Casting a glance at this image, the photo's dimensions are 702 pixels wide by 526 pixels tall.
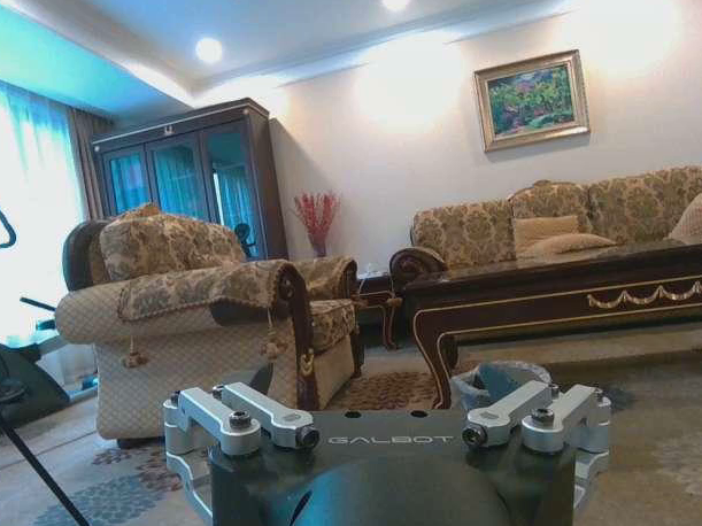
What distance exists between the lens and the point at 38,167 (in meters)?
3.779

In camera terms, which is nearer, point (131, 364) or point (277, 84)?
point (131, 364)

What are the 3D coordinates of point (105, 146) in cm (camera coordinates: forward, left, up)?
(406.5, 219.6, 104.2)

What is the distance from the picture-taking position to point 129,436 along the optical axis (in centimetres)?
180.5

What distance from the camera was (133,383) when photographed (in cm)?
181.1

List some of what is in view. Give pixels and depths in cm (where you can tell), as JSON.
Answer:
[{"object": "bin", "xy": [500, 383]}, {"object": "table", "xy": [580, 289], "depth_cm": 155.6}]

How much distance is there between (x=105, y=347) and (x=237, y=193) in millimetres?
2196

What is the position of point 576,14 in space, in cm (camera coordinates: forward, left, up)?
(353.5, -175.7, 194.1)

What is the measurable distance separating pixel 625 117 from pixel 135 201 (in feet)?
13.382

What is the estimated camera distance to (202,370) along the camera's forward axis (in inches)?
68.74

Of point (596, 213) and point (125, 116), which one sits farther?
point (125, 116)

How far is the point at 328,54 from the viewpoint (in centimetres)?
399.9

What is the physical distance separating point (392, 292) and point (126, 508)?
79.83 inches

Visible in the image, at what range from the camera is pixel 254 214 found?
3767 millimetres

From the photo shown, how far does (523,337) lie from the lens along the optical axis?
2.704 meters

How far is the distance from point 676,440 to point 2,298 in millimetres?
4012

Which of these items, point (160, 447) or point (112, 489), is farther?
point (160, 447)

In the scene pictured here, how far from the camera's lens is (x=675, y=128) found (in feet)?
11.105
